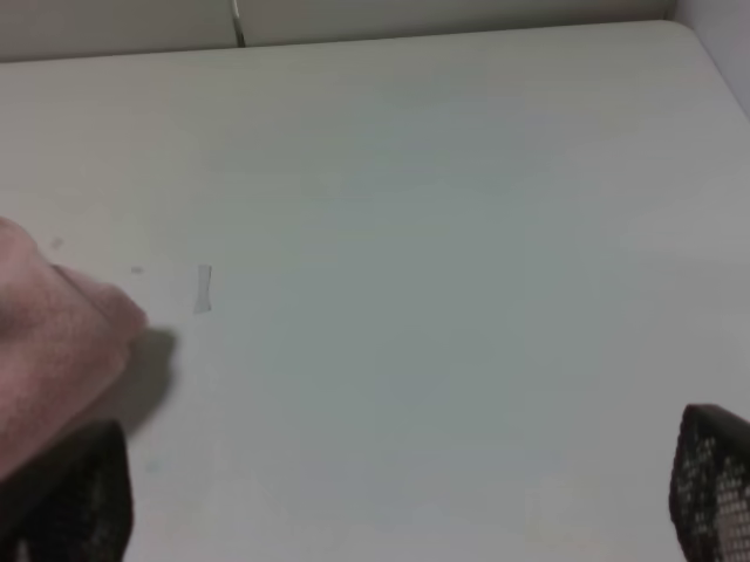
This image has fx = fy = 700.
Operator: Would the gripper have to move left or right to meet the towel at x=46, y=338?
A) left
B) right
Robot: A)
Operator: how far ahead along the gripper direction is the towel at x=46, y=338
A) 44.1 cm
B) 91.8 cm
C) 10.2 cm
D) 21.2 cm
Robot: D)
